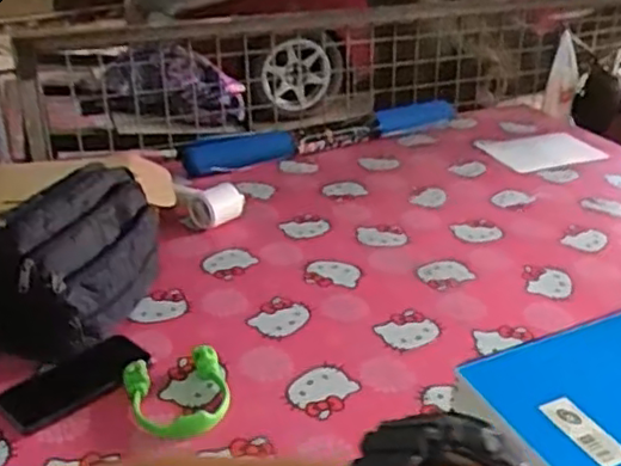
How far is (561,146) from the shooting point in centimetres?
148.1

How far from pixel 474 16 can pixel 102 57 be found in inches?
31.11

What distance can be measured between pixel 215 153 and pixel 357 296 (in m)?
0.490

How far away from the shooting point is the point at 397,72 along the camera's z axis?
62.66 inches

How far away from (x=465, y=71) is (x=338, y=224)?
0.797 meters

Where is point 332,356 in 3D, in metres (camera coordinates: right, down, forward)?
(0.027, 0.148, 0.918)

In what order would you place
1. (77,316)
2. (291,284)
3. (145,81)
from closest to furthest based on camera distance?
(77,316) < (291,284) < (145,81)

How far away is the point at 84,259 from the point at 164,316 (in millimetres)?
151

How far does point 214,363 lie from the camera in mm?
874

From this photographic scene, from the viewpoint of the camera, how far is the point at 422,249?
3.747ft

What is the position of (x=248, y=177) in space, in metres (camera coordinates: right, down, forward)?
(-0.108, -0.098, 1.355)

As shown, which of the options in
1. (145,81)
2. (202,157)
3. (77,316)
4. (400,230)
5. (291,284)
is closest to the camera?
(77,316)

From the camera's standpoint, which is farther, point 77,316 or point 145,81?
point 145,81

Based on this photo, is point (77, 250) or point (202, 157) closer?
point (77, 250)

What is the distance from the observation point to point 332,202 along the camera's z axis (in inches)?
50.66

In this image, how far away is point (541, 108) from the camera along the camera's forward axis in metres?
1.745

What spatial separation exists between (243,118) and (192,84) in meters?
0.155

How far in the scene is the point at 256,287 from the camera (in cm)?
106.2

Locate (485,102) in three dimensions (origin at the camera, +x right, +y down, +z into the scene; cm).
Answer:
(39.0, -29.1, 169.3)

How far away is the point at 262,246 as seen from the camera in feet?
3.768

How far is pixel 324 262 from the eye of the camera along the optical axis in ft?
3.603

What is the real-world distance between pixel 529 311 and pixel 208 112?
928 mm
